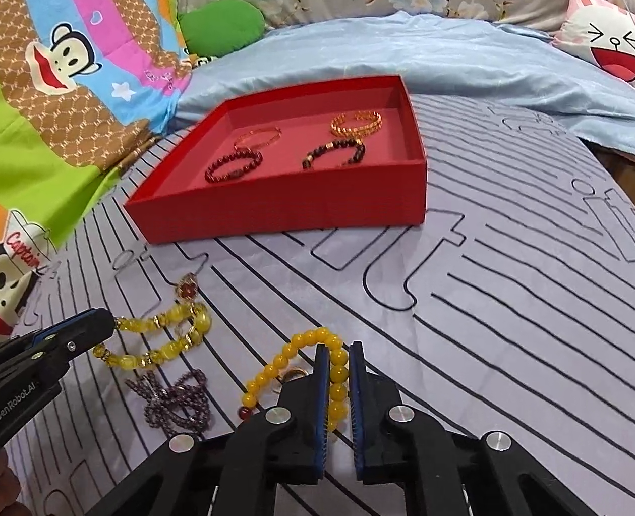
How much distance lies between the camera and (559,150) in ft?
0.829

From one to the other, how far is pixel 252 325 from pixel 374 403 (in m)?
0.116

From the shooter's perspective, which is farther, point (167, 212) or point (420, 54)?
point (420, 54)

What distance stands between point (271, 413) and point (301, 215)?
158 millimetres

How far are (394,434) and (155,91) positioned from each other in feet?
2.494

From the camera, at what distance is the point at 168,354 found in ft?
0.585

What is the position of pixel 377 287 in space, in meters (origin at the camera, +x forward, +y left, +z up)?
(0.183, -0.036, -0.018)

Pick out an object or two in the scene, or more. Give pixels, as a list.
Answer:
- amber bracelet (283, 357)

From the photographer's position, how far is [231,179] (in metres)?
0.306

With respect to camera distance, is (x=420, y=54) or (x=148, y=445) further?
(x=420, y=54)

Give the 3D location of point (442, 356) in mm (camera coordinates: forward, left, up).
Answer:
(145, -63, -50)

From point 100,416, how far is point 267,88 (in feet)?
1.787

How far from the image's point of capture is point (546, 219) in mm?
190

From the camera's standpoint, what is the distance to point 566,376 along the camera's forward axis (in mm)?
116

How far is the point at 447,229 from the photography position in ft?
0.668

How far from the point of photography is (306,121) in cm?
37.8

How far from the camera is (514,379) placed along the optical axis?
0.125m

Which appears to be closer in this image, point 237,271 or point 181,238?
point 237,271
